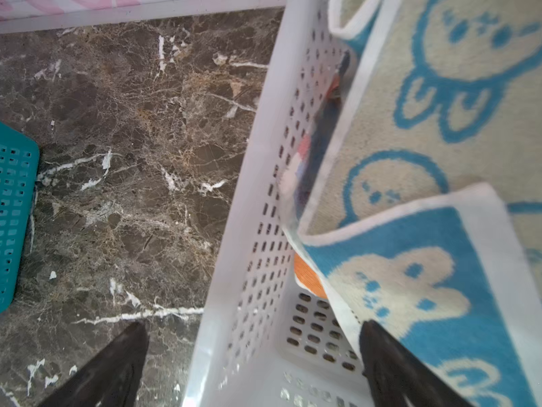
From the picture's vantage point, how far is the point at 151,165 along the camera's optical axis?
23.9cm

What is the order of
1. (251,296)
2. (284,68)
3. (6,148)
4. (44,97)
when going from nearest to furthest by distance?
(284,68) → (251,296) → (6,148) → (44,97)

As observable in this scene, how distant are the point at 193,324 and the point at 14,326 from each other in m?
0.239

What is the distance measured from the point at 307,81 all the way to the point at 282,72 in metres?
0.022

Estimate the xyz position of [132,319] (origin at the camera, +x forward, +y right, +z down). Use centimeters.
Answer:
(23.0, -14.8, 11.5)

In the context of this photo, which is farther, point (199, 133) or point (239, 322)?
point (199, 133)

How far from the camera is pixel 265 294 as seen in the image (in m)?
0.160

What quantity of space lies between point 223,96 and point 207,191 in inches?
3.68

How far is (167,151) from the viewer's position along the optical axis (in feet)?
0.777

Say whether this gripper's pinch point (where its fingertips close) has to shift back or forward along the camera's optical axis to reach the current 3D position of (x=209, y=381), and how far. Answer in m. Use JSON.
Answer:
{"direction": "forward", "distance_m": 0.019}

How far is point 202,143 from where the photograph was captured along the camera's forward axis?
23.2 cm

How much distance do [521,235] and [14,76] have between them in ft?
1.671

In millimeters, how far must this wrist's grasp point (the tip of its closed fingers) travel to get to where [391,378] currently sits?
50

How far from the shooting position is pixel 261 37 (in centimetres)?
23.1

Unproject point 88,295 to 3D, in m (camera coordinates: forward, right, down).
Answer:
(0.239, -0.205, 0.097)

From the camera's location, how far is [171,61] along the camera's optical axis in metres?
0.243

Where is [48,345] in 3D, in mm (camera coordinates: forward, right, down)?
(242, -258, 154)

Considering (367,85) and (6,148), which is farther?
(6,148)

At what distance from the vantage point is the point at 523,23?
0.095 m

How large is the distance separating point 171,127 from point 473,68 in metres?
0.236

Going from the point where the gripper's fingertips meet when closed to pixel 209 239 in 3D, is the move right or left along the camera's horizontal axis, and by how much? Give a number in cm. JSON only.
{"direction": "left", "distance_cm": 5.3}

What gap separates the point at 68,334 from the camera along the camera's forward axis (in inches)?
9.44

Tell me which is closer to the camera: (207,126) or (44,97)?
(207,126)

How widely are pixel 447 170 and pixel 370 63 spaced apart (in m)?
0.061

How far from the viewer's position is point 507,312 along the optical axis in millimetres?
116

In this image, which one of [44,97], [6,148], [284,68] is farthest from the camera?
[44,97]

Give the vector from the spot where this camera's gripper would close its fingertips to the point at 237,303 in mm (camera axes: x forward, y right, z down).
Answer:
(28, -9, -1)
